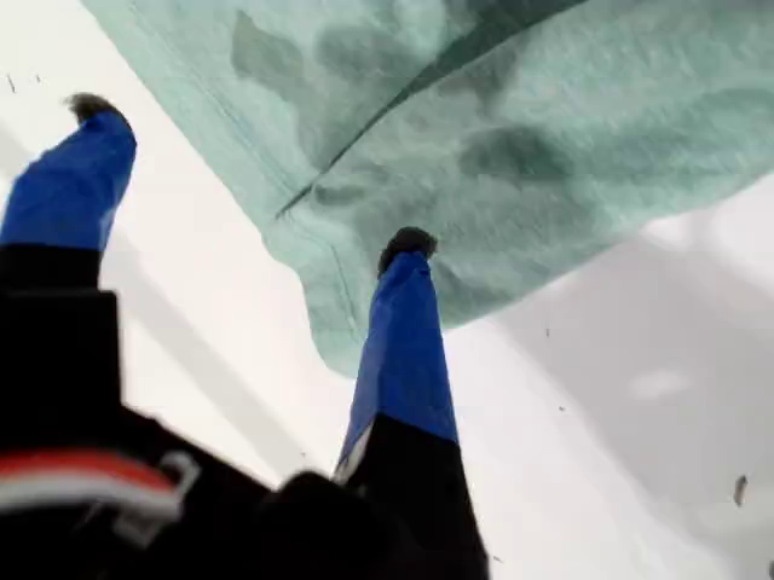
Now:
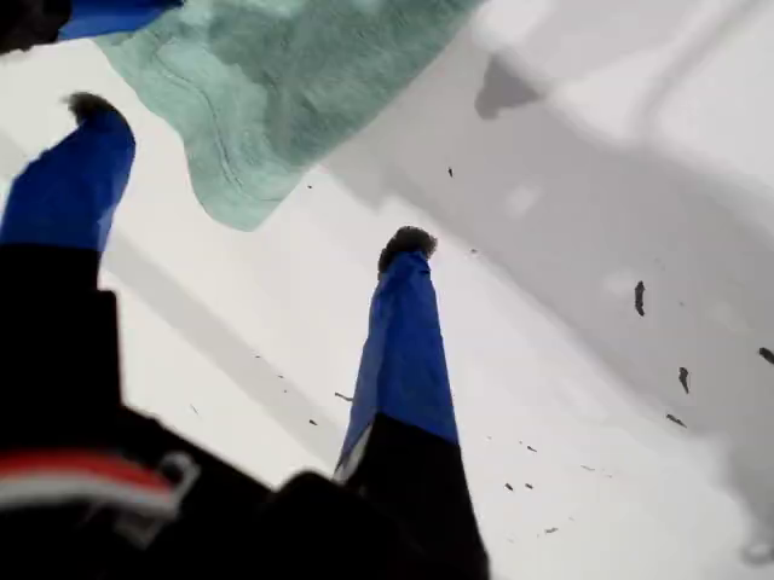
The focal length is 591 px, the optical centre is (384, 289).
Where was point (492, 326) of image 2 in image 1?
[557, 471]
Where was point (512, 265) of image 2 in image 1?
[587, 424]
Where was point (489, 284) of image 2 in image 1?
[560, 435]
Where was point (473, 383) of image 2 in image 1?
[527, 515]
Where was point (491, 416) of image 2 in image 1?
[540, 546]
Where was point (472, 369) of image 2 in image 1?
[528, 503]
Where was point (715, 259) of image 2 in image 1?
out of view
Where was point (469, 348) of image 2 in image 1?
[529, 485]
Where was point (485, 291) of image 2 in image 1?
[555, 440]
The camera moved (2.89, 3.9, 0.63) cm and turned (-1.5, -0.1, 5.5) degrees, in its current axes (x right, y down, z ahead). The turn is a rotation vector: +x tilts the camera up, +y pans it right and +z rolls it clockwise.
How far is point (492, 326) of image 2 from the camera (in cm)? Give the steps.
In image 1: (557, 471)
Lens distortion: small
Without the rotation = (557, 471) rotated by (1.5, 0.1, -5.5) degrees = (573, 437)
Shift in y = 437 - 326 = 111 px
Pixels from centre = 437 - 289 = 148 px
Depth = (focal length × move down - pixels from centre × move ahead) / shift = (591 × 3.9 - 148 × 0.63) / 111 = (2304.9 - 93.24) / 111 = 2211.66 / 111 = 19.9 cm
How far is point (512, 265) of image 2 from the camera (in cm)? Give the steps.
In image 1: (587, 424)
Lens distortion: small
Without the rotation = (587, 424) rotated by (1.5, 0.1, -5.5) degrees = (598, 388)
Shift in y = 388 - 265 = 123 px
Pixels from centre = 388 - 289 = 99 px
Depth = (focal length × move down - pixels from centre × move ahead) / shift = (591 × 3.9 - 99 × 0.63) / 123 = (2304.9 - 62.37) / 123 = 2242.53 / 123 = 18.2 cm
